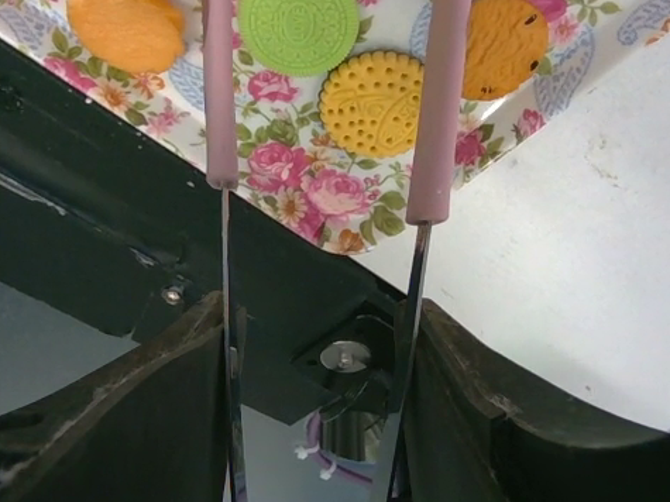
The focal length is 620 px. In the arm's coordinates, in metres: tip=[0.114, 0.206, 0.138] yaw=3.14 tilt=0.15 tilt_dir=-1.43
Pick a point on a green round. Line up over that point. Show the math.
Green round: at (298, 7)
Going straight down, the gripper lands at: (328, 74)
Offset right in the picture ≈ -0.010 m
Offset up in the picture ≈ 0.027 m
Picture right, in the arm's axes = (cos(yaw), sin(yaw)) = (cos(3.14), sin(3.14)) = (-1.000, 0.002)
Picture up, in the arm's axes = (-sin(yaw), cos(yaw)) = (-0.002, -1.000)
Move = offset right × picture right + offset up × picture up = -0.010 × (-1.000, 0.002) + 0.027 × (-0.002, -1.000) = (0.010, -0.027) m
Goal = tip + move = (0.114, 0.206) + (0.010, -0.027) = (0.124, 0.179) m
Distance to move = √(0.010² + (-0.027)²) = 0.029 m
Lined up before the move (within 0.02 m)? 0.029 ≥ 0.02, so no
